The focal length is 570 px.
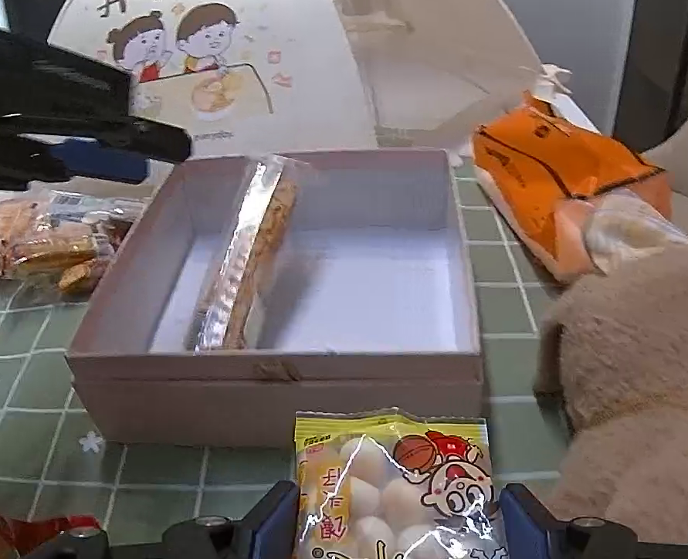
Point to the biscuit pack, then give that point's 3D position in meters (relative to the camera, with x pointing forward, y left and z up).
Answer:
[245, 259], at (0.339, 0.059, 0.012)

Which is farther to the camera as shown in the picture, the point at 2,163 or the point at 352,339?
the point at 352,339

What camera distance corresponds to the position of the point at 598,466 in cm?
18.8

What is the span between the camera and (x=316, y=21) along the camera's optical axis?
1.504 ft

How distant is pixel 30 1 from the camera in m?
3.00

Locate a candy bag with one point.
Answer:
(399, 533)

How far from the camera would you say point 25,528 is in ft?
0.79

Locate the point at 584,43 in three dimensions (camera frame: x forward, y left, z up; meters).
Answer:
(1.878, -0.860, 0.905)

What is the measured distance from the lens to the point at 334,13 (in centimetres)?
45.6

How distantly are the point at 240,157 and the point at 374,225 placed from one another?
11.1 cm

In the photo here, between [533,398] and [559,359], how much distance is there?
3.7 centimetres

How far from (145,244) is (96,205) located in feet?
0.50

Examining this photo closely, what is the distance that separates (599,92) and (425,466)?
2232mm

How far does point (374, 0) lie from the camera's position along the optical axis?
0.55m

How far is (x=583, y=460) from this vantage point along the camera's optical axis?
0.20 metres

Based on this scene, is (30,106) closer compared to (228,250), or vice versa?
(30,106)

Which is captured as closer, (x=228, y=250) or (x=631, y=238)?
(x=631, y=238)

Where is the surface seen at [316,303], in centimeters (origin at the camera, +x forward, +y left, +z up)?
(37.2, 1.8, -1.5)

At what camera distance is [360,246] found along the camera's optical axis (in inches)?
16.35

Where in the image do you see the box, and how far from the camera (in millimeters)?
(276, 391), 260 millimeters
